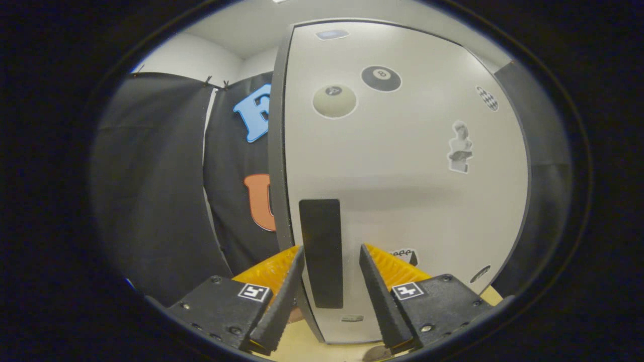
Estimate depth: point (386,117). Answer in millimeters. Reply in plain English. From the viewpoint of this photo, point (386,117) is 125 millimeters away.
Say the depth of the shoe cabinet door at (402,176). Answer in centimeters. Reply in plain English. Looking through the camera, the shoe cabinet door at (402,176) is about 12.5 centimeters away.
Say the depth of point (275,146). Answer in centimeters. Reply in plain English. The depth of point (275,146) is 14.3 centimeters.
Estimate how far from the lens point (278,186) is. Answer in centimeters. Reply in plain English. Point (278,186) is at a depth of 14.5 centimeters.
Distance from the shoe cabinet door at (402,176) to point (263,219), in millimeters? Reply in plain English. Taking depth into account, point (263,219) and the shoe cabinet door at (402,176) are 610 millimeters apart.
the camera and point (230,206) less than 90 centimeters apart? Yep.
